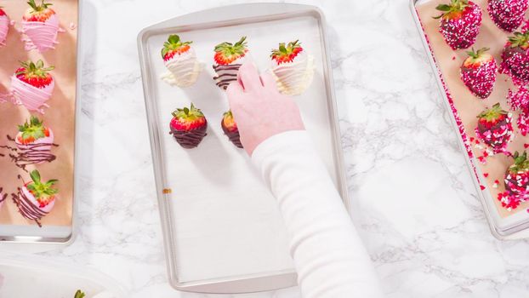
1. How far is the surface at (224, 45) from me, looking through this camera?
91.3 centimeters
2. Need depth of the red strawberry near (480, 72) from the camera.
91.0 centimeters
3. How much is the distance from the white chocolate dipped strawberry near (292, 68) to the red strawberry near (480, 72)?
23.3 centimeters
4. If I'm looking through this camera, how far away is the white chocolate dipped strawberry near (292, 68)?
90.0 centimeters
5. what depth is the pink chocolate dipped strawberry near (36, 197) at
92.1 centimeters
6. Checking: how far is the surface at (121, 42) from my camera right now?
96.8 centimeters
